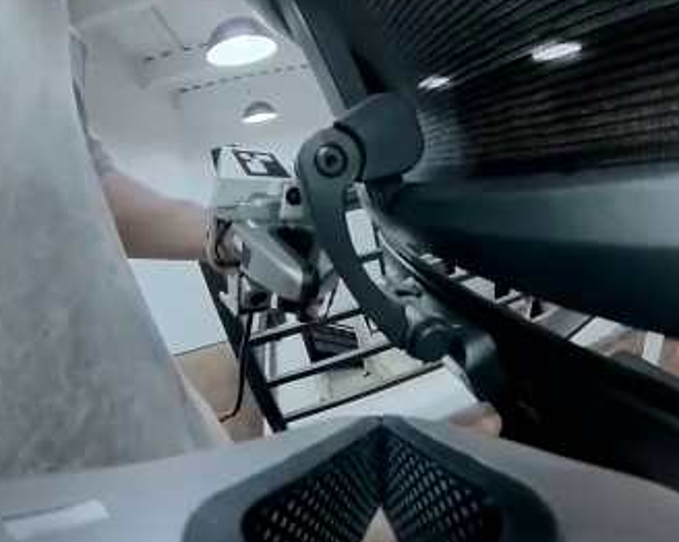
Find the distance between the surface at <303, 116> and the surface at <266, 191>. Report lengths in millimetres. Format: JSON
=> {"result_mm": 5968}
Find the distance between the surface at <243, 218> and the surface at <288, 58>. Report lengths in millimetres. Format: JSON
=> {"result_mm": 5701}
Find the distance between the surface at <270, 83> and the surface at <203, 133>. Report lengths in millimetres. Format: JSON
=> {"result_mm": 1486}
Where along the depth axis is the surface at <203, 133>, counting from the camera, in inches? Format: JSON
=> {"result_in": 207.9}
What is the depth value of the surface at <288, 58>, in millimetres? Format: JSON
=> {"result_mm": 4704}
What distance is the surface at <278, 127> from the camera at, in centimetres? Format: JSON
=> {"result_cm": 551.6}
